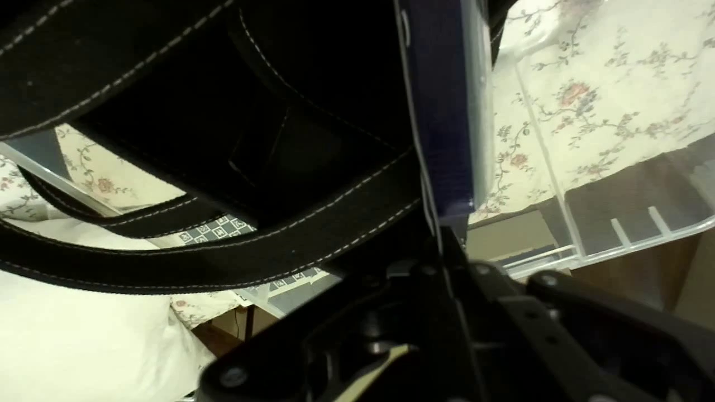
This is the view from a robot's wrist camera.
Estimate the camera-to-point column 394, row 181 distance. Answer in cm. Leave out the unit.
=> 19.9
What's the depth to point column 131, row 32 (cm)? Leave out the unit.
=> 14.1
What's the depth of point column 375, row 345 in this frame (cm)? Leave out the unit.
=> 12.3
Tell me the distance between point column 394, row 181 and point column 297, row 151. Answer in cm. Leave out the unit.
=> 8.5
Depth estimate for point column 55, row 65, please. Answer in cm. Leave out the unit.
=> 14.2
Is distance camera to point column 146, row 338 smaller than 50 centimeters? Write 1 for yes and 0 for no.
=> 0
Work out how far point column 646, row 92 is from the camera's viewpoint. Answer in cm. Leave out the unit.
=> 51.9
